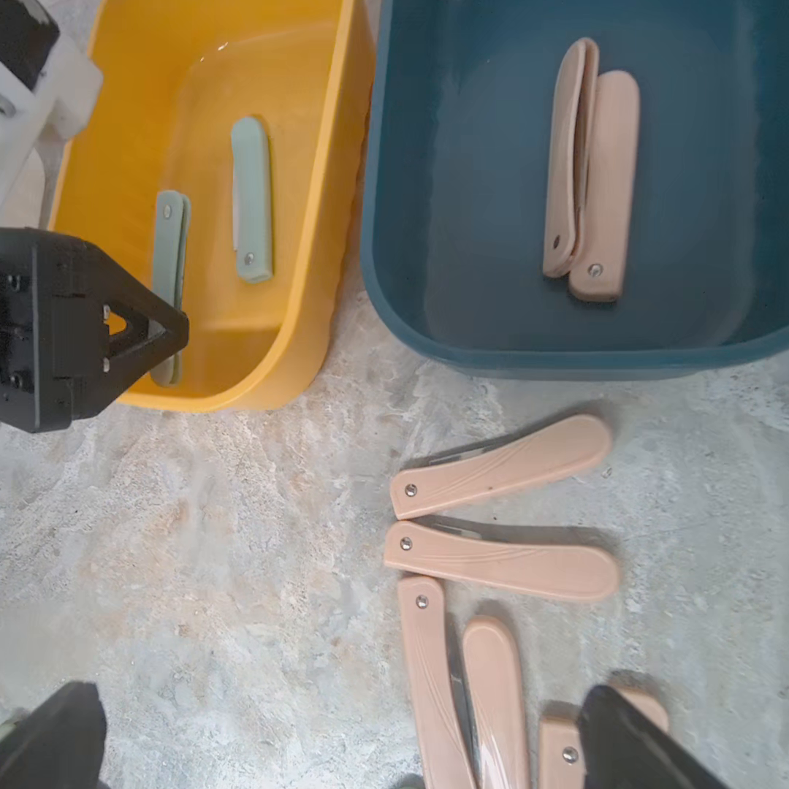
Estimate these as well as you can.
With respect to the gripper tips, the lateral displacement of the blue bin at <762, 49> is 18.0 centimetres to the right.
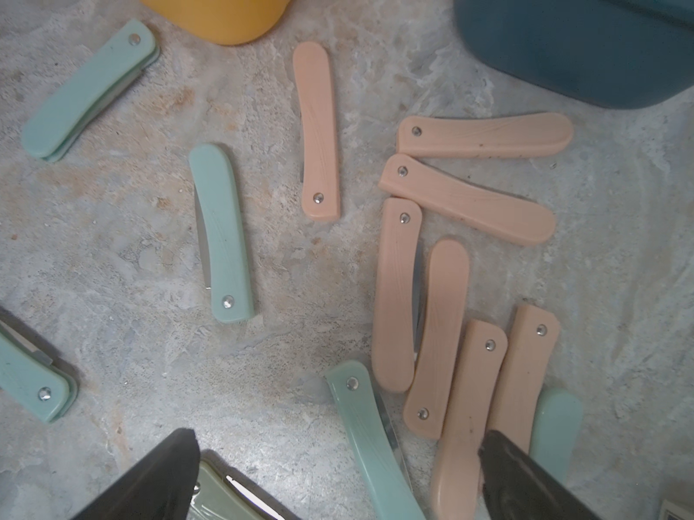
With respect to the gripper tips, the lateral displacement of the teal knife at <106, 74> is 14.2 centimetres to the left.
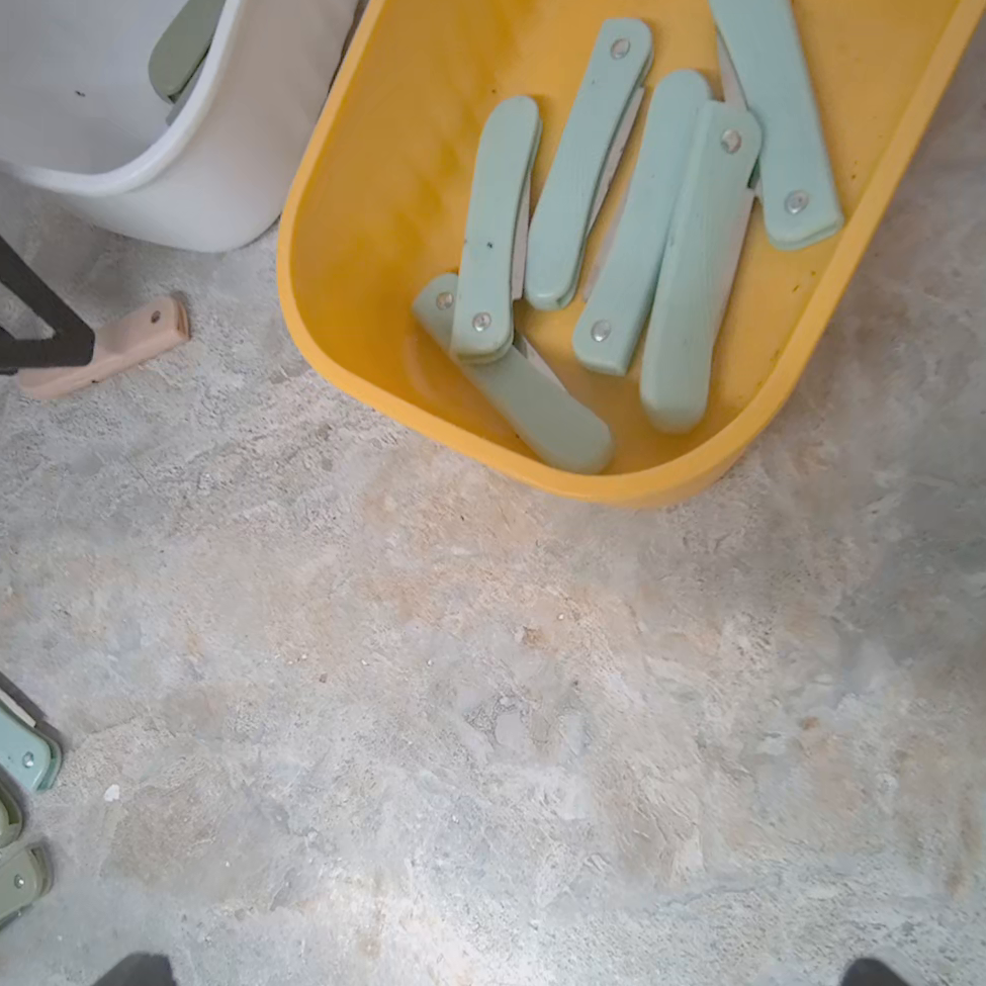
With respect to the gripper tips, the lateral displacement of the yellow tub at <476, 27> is 1.1 centimetres to the left.
